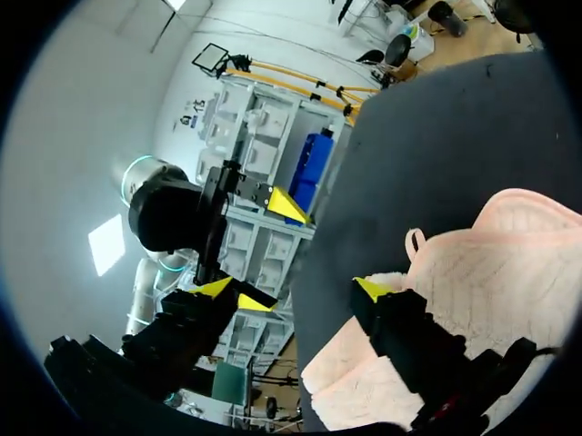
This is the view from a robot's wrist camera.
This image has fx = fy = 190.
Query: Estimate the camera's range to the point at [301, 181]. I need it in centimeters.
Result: 174.8 cm
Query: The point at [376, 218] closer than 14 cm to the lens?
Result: no
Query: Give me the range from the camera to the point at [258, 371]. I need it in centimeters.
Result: 303.0 cm
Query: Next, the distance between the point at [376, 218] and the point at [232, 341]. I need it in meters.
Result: 3.590 m
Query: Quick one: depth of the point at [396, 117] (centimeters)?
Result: 28.7 cm
